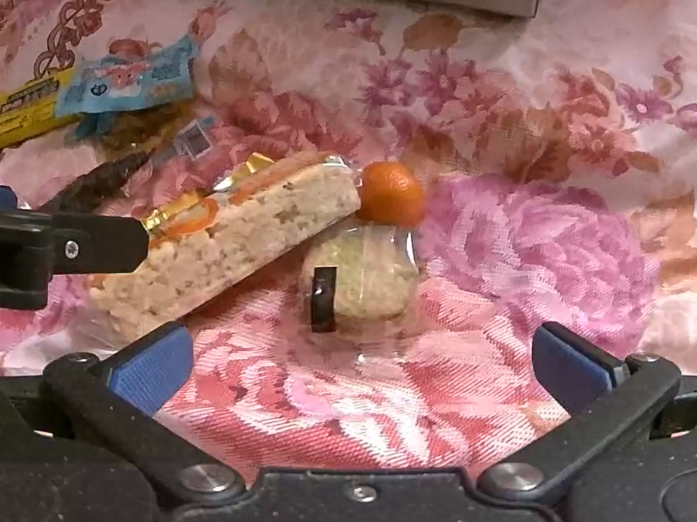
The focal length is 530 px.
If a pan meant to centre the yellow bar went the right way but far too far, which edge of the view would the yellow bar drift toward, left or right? right
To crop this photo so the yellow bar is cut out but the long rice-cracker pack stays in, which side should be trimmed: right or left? left
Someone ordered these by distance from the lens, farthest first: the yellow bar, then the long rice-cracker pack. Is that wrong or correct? correct
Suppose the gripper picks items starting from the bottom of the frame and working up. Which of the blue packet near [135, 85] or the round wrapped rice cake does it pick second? the blue packet
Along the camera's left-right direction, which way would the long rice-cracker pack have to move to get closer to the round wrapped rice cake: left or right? right
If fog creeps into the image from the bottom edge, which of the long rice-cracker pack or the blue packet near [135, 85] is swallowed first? the long rice-cracker pack
